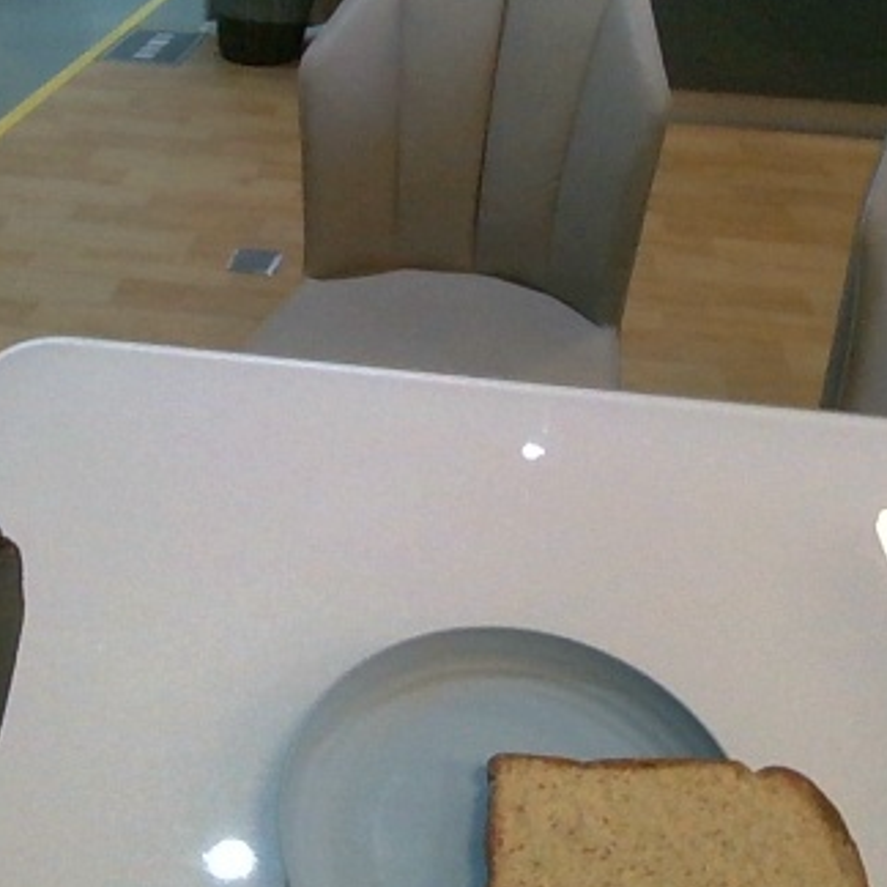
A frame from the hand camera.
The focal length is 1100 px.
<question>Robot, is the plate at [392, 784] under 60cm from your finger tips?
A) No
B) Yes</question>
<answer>B)</answer>
